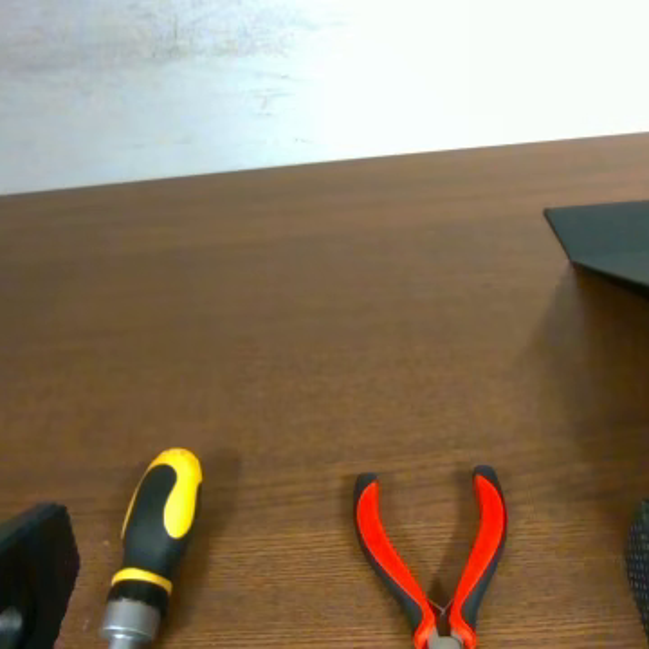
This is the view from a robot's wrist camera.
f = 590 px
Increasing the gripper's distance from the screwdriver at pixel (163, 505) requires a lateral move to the right.
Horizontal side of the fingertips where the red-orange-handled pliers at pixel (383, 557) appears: right
